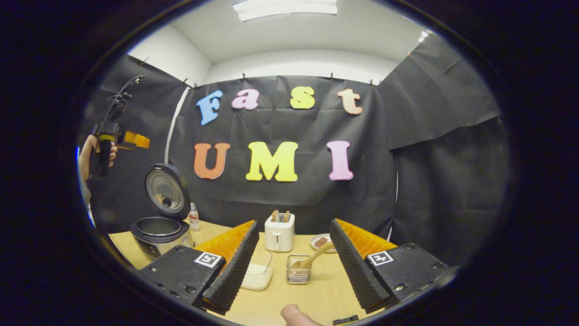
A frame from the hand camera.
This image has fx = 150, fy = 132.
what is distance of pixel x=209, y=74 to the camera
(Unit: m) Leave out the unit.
1.353
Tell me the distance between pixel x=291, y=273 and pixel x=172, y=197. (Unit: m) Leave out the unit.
0.544
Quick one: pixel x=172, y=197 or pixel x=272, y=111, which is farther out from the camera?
pixel x=272, y=111
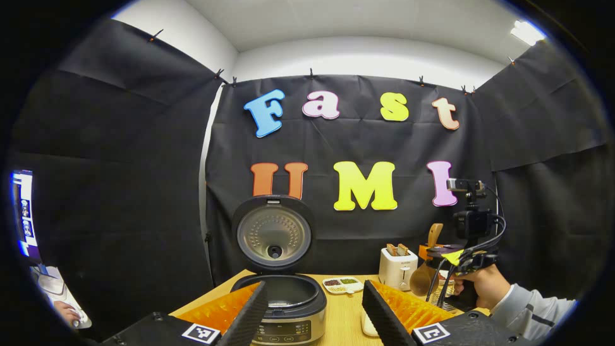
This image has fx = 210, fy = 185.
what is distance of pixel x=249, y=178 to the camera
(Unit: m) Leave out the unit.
1.054
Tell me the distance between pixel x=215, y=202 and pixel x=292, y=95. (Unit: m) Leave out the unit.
0.832
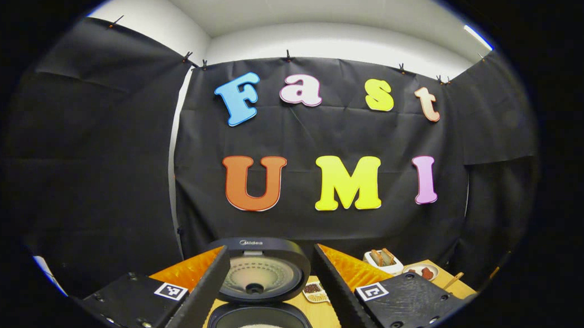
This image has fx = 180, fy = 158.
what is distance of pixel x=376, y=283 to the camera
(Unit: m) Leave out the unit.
0.066
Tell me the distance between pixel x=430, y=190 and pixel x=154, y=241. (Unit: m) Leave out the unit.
1.405
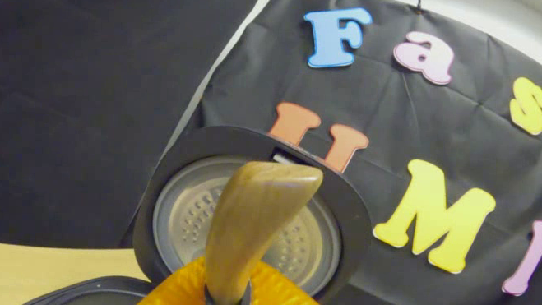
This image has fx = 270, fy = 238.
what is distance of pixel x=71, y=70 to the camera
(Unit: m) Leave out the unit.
0.690
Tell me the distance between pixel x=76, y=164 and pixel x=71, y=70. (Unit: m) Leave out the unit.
0.389
